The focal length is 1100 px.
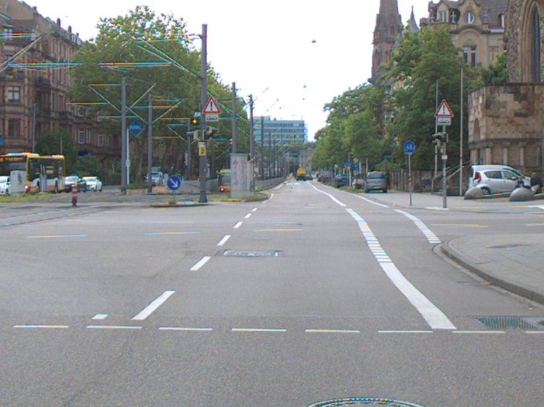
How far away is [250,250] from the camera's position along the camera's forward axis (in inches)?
870

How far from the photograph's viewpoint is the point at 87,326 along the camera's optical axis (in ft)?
35.3

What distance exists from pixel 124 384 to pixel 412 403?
204 centimetres

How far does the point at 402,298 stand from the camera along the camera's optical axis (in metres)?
13.7

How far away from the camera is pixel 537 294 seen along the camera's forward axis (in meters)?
13.9

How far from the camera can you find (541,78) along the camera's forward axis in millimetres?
69231

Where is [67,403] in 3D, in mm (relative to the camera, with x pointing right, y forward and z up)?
(-1289, 7121, -1205)

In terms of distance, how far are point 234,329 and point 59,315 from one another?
210 cm

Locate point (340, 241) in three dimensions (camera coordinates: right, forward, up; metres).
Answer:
(1.51, 24.43, -0.80)

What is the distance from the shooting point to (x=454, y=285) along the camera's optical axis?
616 inches

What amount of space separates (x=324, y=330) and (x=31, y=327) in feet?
9.11

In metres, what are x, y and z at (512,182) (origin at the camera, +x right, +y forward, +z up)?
(13.61, 62.07, 1.10)

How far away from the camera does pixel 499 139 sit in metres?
69.9

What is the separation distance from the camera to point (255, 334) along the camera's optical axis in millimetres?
10327

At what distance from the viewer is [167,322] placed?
11.1 meters
